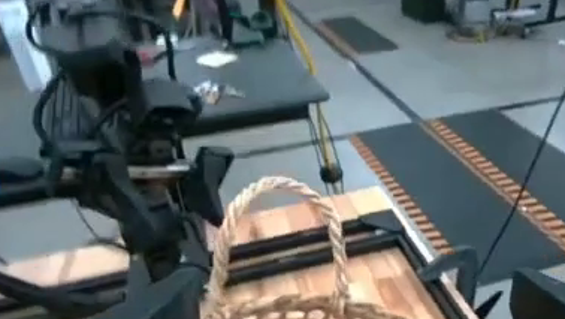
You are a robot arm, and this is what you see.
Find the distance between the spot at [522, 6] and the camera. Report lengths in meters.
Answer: 3.772 m
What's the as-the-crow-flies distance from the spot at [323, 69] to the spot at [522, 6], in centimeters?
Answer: 174.1 cm
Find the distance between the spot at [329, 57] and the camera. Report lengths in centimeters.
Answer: 357.7 cm
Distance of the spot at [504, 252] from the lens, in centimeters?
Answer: 180.0 cm
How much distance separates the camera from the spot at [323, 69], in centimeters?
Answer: 338.7 cm
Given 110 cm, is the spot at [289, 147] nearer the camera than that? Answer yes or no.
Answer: no
